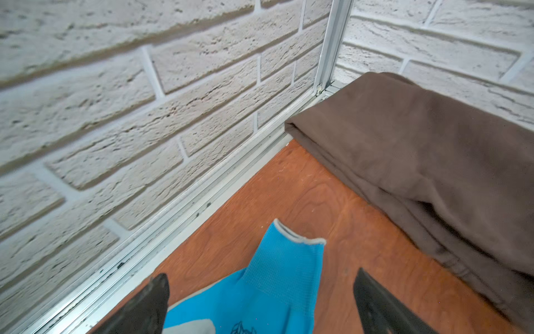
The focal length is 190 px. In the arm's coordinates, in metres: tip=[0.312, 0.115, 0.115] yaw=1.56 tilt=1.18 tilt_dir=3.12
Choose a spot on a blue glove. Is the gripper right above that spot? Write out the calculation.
Blue glove: at (288, 254)
Spot straight below the gripper: (260, 306)
Gap right in the picture ≈ 0.030 m
Gap up in the picture ≈ 0.043 m
Picture right, in the arm's axes = (cos(yaw), sin(yaw)) = (cos(1.56), sin(1.56)) = (0.011, 1.000)
Picture up, in the arm's axes = (-sin(yaw), cos(yaw)) = (-1.000, 0.011)
Move = gap right × picture right + gap up × picture up = 0.030 × (0.011, 1.000) + 0.043 × (-1.000, 0.011) = (-0.043, 0.030) m
Target = tip + move = (0.312, 0.115) + (-0.043, 0.030) = (0.269, 0.145) m
Length of the move = √((-0.043)² + 0.030²) = 0.052 m
Lined up (within 0.02 m)? 0.052 ≥ 0.02, so no
